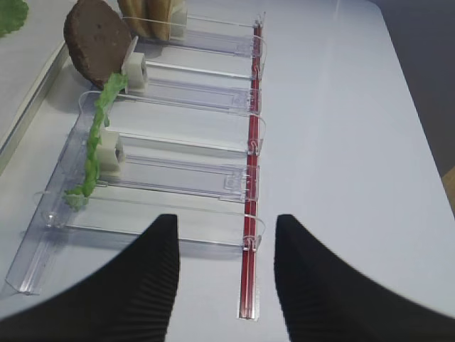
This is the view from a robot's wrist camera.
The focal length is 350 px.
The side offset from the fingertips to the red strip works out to 1.8 cm to the right.
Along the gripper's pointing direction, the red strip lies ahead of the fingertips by 13.6 cm.
